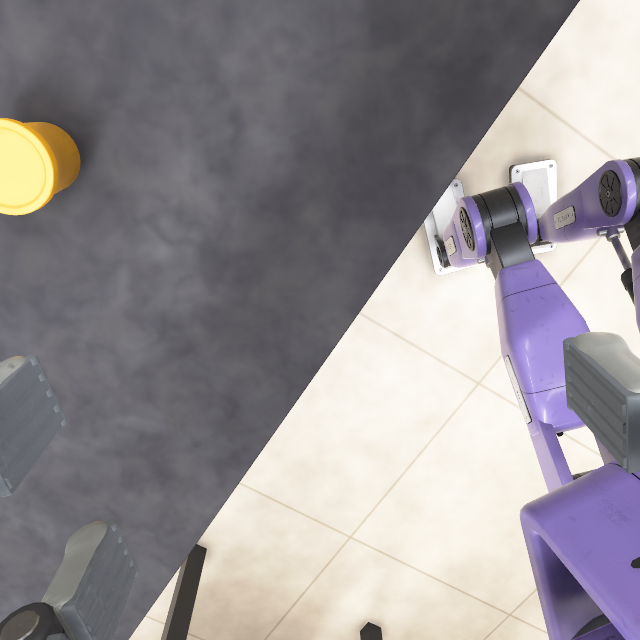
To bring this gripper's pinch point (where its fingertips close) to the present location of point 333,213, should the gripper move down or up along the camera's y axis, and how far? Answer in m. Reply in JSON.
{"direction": "up", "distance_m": 0.118}

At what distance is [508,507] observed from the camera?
5.302 feet

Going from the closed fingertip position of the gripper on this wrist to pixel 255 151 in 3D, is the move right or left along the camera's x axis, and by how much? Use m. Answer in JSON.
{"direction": "left", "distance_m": 0.053}

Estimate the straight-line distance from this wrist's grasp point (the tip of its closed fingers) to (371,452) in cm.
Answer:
143.3

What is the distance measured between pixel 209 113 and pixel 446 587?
1.683m

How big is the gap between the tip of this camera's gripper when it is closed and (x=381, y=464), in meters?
1.460

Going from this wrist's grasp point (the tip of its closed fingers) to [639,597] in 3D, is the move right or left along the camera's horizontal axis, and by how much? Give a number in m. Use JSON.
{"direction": "right", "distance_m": 0.117}

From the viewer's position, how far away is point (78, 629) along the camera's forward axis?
0.452 ft

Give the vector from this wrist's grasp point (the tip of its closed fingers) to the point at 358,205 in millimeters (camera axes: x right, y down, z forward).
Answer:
(32, -124, 327)

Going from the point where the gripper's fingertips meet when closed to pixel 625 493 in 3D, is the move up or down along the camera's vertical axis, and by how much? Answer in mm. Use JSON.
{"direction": "down", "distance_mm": 48}

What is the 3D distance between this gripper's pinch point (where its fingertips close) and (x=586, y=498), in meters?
0.162

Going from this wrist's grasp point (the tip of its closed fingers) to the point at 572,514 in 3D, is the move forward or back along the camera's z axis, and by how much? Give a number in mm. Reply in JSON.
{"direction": "forward", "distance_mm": 94}

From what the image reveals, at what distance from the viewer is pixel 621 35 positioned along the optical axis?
1152 mm

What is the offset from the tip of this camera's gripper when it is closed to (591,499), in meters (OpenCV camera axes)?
(0.119, 0.052, 0.097)

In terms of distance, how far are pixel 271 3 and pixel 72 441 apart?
44.0cm

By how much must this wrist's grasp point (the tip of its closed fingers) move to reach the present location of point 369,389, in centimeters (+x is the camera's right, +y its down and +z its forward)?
(12.7, 15.2, 131.1)

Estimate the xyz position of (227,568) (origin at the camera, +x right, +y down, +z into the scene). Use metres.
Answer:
(-0.276, 0.742, 1.694)

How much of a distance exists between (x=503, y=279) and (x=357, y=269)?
1.127ft

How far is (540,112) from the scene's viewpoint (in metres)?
1.207

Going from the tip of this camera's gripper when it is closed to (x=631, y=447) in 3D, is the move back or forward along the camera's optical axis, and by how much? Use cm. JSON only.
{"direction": "back", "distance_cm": 3.1}
